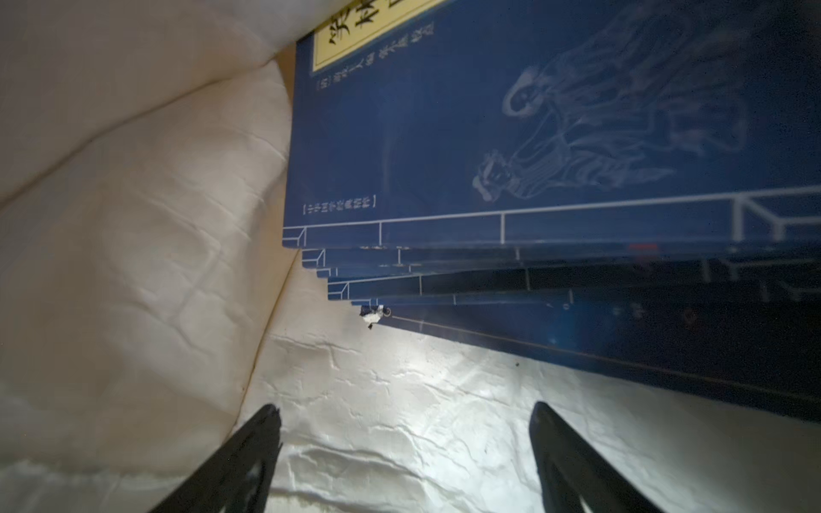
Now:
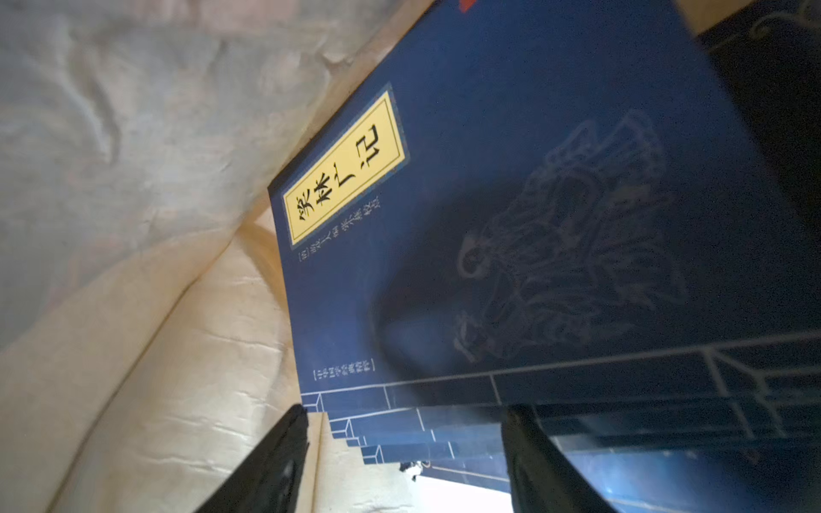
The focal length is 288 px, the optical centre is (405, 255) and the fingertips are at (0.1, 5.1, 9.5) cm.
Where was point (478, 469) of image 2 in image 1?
[438, 317]
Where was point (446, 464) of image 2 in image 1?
[408, 312]
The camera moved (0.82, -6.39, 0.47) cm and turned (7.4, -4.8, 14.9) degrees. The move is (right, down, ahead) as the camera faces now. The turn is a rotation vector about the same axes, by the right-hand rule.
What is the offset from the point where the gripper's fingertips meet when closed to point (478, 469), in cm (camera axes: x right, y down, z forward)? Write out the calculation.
Same point in image 1: (438, 317)
Lens distortion: small
With the camera's turn undone = (438, 317) rotated by (-7.4, 4.8, -14.9) degrees = (485, 344)
Parallax in y = 344 - 469 = -125 px
Pixels from centre = 344 - 255 = 89 px
Depth = (focal length · move down - pixels from centre · move ahead) / parallax = (288 · (-6.39) - 89 · 0.47) / (-125) = (-1840.32 - 41.83) / (-125) = -1882.15 / (-125) = 15.1 cm
Right of the camera ≈ 3.8 cm
Down from the camera ≈ 10.5 cm
From the fingertips = (right, down, depth) - fingertips = (3.8, 10.5, 15.1) - (0.1, 5.1, 9.5) = (3.7, 5.4, 5.6) cm
Is that point where the fingertips would close? no
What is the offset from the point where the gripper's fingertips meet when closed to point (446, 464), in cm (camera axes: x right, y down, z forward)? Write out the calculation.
Same point in image 1: (408, 312)
Lens distortion: small
With the camera's turn undone = (408, 312) rotated by (-7.4, 4.8, -14.9) degrees = (453, 346)
Parallax in y = 346 - 464 = -118 px
Pixels from centre = 346 - 255 = 91 px
Depth = (focal length · move down - pixels from centre · move ahead) / parallax = (288 · (-6.39) - 91 · 0.47) / (-118) = (-1840.32 - 42.77) / (-118) = -1883.09 / (-118) = 16.0 cm
Right of the camera ≈ 2.3 cm
Down from the camera ≈ 10.9 cm
From the fingertips = (right, down, depth) - fingertips = (2.3, 10.9, 16.0) - (0.1, 5.1, 9.5) = (2.2, 5.8, 6.5) cm
Is that point where the fingertips would close? no
